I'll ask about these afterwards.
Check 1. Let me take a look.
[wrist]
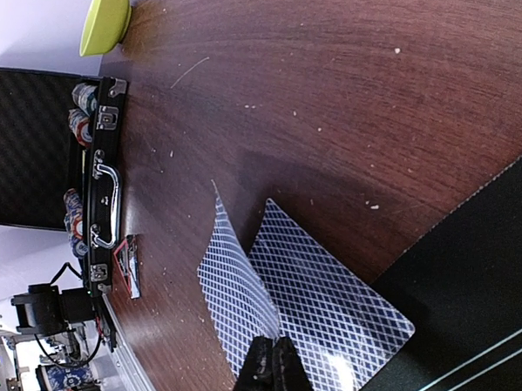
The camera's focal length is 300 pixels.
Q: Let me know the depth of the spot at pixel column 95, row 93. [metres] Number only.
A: 0.287
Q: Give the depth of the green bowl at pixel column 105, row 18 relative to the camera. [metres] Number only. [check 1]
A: 0.286
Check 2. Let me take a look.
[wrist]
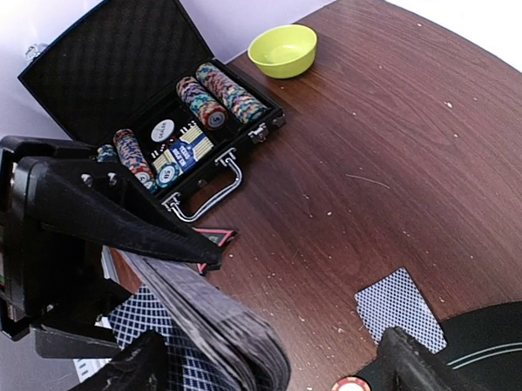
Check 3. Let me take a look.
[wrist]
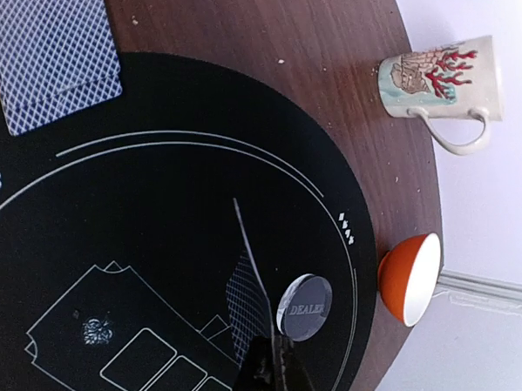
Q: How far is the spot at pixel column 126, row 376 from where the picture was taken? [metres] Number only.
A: 0.149
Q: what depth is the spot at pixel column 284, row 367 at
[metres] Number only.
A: 0.071
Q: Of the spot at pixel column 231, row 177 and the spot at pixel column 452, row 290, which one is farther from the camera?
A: spot at pixel column 452, row 290
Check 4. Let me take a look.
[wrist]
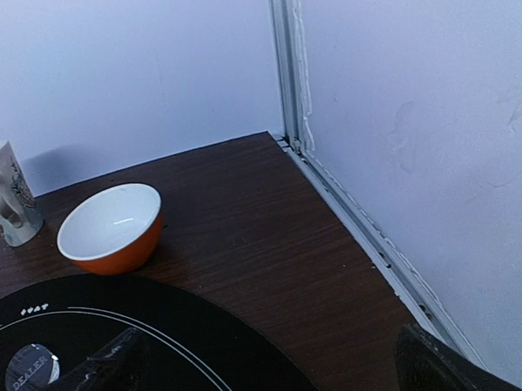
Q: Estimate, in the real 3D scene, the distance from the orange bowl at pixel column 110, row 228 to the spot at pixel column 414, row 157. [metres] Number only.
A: 0.324
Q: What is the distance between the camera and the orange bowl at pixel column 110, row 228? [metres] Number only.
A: 0.300
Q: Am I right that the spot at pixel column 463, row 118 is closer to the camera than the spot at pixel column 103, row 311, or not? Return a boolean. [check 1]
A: True
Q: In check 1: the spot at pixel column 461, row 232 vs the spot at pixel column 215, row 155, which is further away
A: spot at pixel column 215, row 155
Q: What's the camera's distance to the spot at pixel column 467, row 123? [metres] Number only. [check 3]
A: 0.379
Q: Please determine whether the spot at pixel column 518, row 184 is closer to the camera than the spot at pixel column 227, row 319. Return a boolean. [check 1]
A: True
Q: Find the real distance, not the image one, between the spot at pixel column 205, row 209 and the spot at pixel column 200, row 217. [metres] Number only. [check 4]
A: 0.014
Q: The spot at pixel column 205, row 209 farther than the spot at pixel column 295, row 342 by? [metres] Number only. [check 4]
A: 0.152
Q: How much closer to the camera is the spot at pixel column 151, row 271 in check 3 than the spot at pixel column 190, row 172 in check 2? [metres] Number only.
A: 0.225
